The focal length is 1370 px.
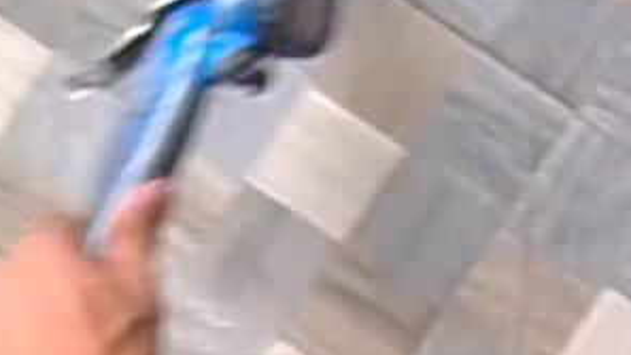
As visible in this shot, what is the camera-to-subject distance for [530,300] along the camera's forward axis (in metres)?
0.774

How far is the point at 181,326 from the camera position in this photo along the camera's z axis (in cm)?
79.8

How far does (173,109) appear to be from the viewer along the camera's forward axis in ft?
2.068

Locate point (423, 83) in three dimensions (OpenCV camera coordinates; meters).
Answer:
(0.061, -0.052, 0.763)

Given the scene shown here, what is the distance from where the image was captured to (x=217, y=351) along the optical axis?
31.38 inches

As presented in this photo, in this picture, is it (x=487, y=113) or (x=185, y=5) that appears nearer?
(x=185, y=5)

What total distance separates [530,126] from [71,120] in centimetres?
25.9

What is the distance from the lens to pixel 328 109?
0.769m

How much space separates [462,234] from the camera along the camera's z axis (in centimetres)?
77.2

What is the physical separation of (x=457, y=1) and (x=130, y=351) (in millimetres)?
311

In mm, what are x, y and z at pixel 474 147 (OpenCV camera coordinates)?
(89, -17, 764)

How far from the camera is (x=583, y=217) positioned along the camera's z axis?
2.505 feet

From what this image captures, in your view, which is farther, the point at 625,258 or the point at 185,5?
the point at 625,258

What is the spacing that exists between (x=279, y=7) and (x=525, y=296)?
0.248 metres

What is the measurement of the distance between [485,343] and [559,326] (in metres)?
0.043

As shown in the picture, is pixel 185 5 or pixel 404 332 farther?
pixel 404 332

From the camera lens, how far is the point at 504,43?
755 millimetres

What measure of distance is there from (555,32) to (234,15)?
0.209m

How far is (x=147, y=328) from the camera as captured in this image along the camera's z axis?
54.9cm

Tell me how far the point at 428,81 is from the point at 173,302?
0.632 feet

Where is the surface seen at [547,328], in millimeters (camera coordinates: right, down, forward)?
(131, 86, 776)
